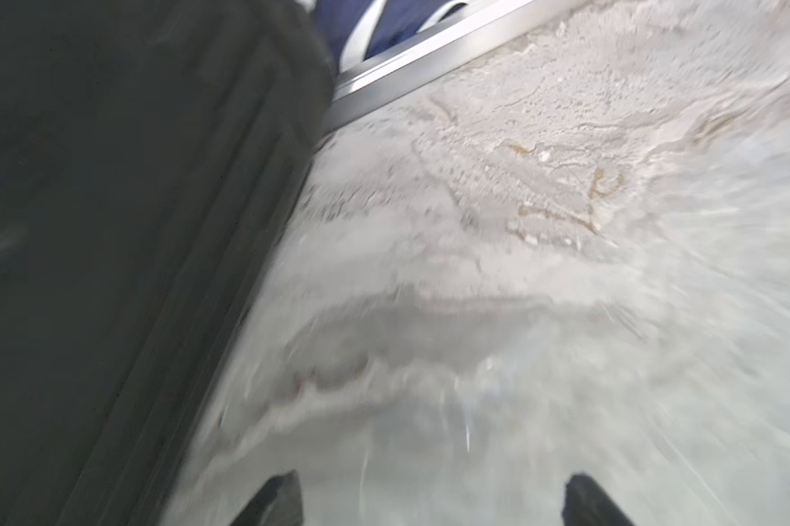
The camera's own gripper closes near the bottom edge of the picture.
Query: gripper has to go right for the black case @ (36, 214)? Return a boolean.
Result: false
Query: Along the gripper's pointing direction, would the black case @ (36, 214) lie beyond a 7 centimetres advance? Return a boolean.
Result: false
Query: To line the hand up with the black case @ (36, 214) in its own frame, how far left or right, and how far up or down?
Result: left by 11.3 centimetres, then up by 3.9 centimetres
